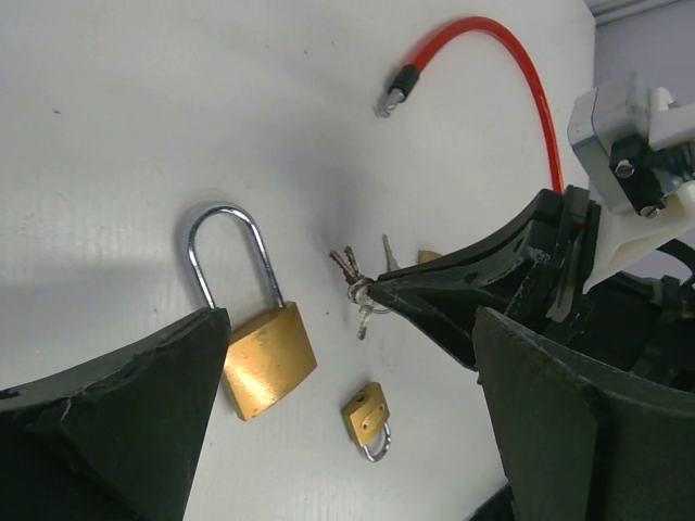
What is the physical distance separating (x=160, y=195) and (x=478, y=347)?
0.523 feet

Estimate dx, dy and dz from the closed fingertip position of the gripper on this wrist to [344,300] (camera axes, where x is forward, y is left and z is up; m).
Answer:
(0.150, 0.002, -0.007)

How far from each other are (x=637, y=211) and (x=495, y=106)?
34.6cm

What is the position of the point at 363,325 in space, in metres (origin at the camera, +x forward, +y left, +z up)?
(0.307, -0.011, -0.043)

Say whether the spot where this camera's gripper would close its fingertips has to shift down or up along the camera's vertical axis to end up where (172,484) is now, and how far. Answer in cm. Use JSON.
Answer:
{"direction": "down", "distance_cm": 3.7}

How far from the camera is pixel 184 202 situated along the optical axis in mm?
213

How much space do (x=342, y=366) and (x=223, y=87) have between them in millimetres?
193

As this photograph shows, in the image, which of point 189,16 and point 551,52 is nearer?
point 189,16

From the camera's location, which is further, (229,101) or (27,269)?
(229,101)

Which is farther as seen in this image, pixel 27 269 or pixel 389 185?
pixel 389 185

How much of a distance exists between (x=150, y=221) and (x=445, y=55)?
308mm

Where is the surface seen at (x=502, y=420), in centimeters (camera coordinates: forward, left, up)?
(11.9, -4.3, -4.4)

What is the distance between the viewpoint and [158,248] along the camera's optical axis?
0.204m

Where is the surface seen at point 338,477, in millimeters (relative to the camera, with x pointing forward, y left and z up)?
(301, 7, -151)

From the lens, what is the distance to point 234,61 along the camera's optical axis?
0.229 metres

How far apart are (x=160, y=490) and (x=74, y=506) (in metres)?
0.029

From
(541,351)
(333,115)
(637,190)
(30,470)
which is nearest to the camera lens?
(30,470)

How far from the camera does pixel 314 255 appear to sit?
0.278 m

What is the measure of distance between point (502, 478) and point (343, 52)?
49.6cm

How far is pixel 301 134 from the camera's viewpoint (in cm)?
26.5

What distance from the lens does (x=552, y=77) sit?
1.909 ft

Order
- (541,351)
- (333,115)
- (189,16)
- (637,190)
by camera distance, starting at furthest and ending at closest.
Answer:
1. (333,115)
2. (189,16)
3. (637,190)
4. (541,351)

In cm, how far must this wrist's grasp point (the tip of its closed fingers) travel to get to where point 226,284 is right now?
10.6

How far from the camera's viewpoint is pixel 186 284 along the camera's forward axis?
0.215m

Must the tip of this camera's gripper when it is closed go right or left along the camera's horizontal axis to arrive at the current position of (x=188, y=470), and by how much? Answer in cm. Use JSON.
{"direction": "left", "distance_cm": 4.4}

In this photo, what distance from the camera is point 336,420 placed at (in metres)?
0.298

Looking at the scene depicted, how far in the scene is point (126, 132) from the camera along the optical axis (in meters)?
0.192
